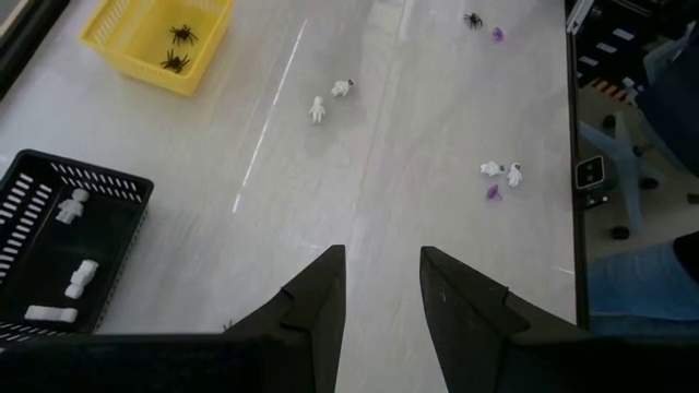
how far left-right is the small purple trinket seen at x=494, y=195 relative to the hand
[A] right by 18 centimeters
[B] left by 18 centimeters
-> A
Is the black basket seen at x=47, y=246 further left than the gripper is?
[A] No
[B] Yes
-> B
Determine the axial distance between the fingertips and the black basket.
[A] 30 centimeters
[B] 8 centimeters
[C] 20 centimeters
[D] 13 centimeters
-> C
